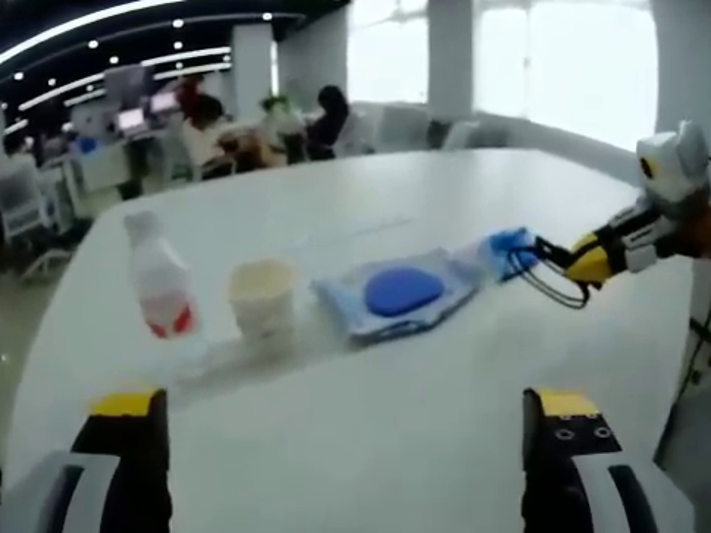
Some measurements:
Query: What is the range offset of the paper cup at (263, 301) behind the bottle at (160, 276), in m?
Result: ~0.05 m.
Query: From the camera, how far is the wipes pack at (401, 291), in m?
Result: ~0.39 m.
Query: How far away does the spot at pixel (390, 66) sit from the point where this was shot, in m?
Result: ~3.31 m.
